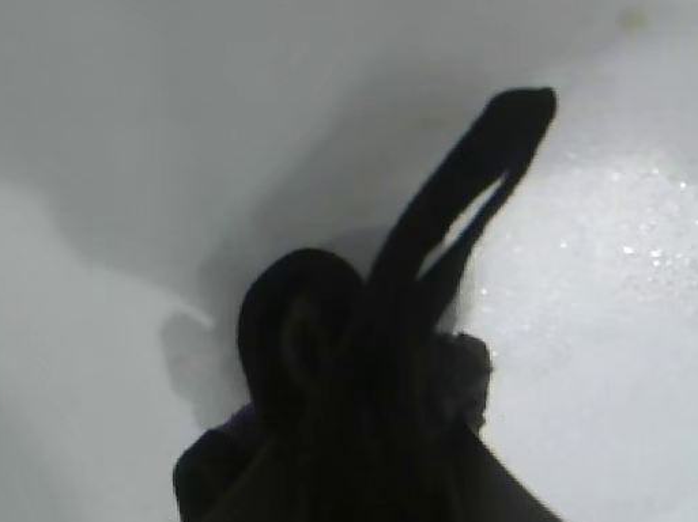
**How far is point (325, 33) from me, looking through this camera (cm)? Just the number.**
11.3

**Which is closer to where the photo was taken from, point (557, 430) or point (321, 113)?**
point (321, 113)

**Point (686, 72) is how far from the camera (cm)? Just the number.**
11.1

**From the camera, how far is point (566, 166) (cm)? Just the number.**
12.2

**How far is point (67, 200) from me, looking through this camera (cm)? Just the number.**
13.1

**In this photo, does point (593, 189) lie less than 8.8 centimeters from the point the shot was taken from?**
No.

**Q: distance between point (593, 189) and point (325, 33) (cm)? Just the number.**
5.5

